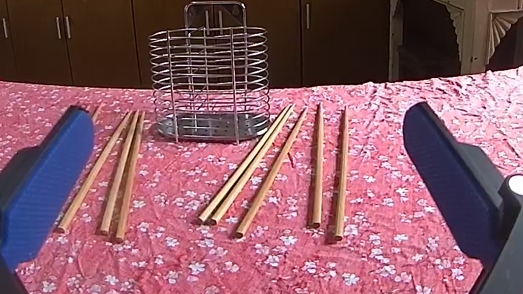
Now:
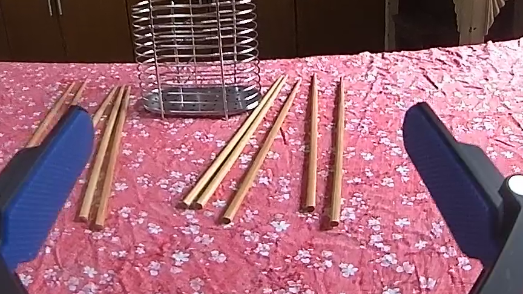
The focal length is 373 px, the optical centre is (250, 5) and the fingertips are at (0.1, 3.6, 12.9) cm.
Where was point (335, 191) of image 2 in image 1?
[339, 209]
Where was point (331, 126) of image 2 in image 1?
[336, 152]
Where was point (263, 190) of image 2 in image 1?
[272, 208]
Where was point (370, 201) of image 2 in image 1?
[371, 219]
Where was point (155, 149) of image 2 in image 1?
[171, 170]
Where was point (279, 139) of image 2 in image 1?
[287, 163]
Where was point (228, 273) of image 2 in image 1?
[241, 281]
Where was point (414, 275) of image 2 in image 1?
[411, 284]
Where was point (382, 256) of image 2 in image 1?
[381, 267]
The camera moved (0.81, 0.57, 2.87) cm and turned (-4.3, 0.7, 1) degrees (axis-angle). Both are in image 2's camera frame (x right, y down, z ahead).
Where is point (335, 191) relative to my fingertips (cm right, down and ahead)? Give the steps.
Match in image 1: (339, 209)
Lens distortion: too large to triangulate
Depth ≈ 26.4 cm
Right of the camera ≈ 6.7 cm
Down from the camera ≈ 14.7 cm
Offset = (right, down, depth) - fingertips = (6.7, 14.7, 26.4) - (0.1, 3.6, 12.9) = (6.6, 11.1, 13.5) cm
If I closed now, would that point be between the fingertips? no
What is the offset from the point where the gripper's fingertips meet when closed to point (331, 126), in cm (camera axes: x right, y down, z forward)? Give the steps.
Match in image 1: (336, 152)
Lens distortion: too large to triangulate
Depth ≈ 36.9 cm
Right of the camera ≈ 8.4 cm
Down from the camera ≈ 12.6 cm
Offset = (right, down, depth) - fingertips = (8.4, 12.6, 36.9) - (0.1, 3.6, 12.9) = (8.3, 9.0, 24.0) cm
If I closed now, would that point be between the fingertips? no
